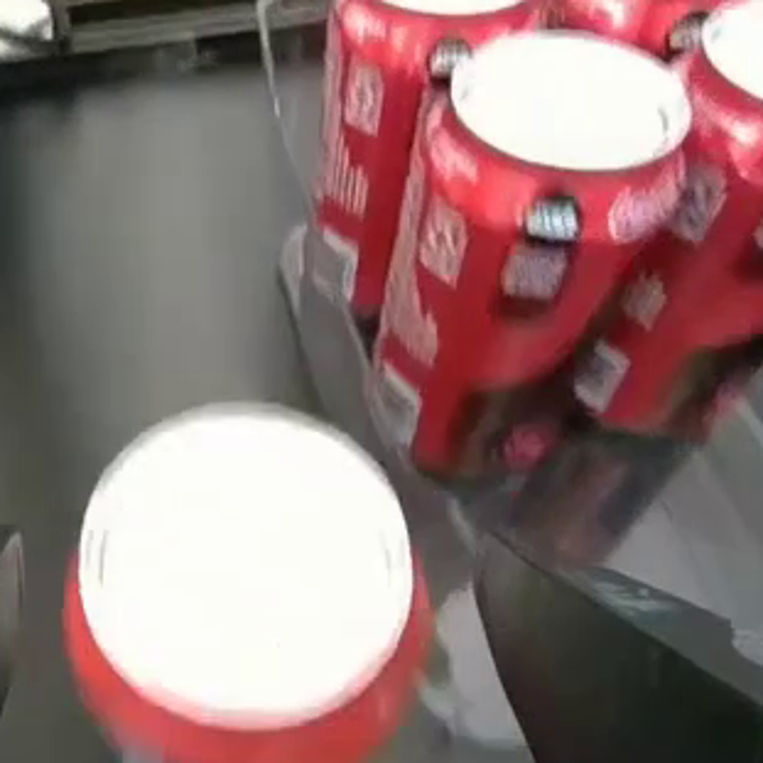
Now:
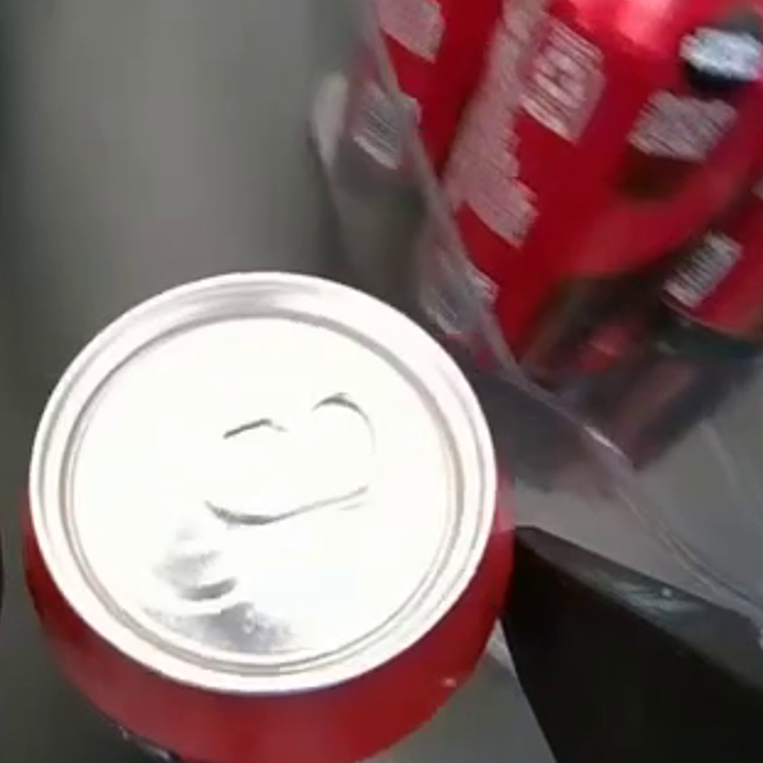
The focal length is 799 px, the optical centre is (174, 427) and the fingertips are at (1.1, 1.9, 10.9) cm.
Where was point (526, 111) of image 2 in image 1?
[422, 263]
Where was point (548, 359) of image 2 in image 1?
[481, 456]
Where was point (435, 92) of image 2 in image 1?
[370, 241]
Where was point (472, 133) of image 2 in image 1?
[394, 275]
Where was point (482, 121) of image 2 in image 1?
[399, 267]
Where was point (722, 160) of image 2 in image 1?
[568, 298]
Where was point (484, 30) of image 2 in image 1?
[401, 196]
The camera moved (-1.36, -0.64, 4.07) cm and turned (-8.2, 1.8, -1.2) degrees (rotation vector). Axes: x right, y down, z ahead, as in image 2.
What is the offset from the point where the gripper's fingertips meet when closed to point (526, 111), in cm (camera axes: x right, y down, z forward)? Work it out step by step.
Same point in image 1: (422, 263)
Lens distortion: small
With the camera's turn undone = (422, 263) rotated by (8.2, -1.8, 1.2) degrees = (409, 147)
Shift in x = 409 - 526 = -117 px
Pixels from centre = 409 - 174 = 235 px
Depth = (focal length * move right - pixels from centre * move ahead) / shift = (799 * (-1.36) - 235 * 4.07) / (-117) = (-1086.64 - 956.45) / (-117) = -2043.09 / (-117) = 17.5 cm
Right of the camera = (x - centre x) * depth / focal length = (526 - 174) * 17.5 / 799 = 7.7 cm
Down from the camera = (y - centre y) * depth / focal length = (111 - 427) * 17.5 / 799 = -6.9 cm
Offset = (right, down, depth) - fingertips = (7.7, -6.9, 17.5) - (1.1, 1.9, 10.9) = (6.6, -8.8, 6.6) cm
Between the fingers? no
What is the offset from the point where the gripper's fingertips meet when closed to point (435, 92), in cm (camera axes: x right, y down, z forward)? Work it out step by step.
Same point in image 1: (370, 241)
Lens distortion: small
With the camera's turn undone = (370, 241) rotated by (8.2, -1.8, 1.2) degrees = (357, 121)
Shift in x = 357 - 435 = -78 px
Pixels from centre = 357 - 174 = 183 px
Depth = (focal length * move right - pixels from centre * move ahead) / shift = (799 * (-1.36) - 183 * 4.07) / (-78) = (-1086.64 - 744.81) / (-78) = -1831.45 / (-78) = 23.5 cm
Right of the camera = (x - centre x) * depth / focal length = (435 - 174) * 23.5 / 799 = 7.7 cm
Down from the camera = (y - centre y) * depth / focal length = (92 - 427) * 23.5 / 799 = -9.9 cm
Offset = (right, down, depth) - fingertips = (7.7, -9.9, 23.5) - (1.1, 1.9, 10.9) = (6.6, -11.8, 12.6) cm
Between the fingers? no
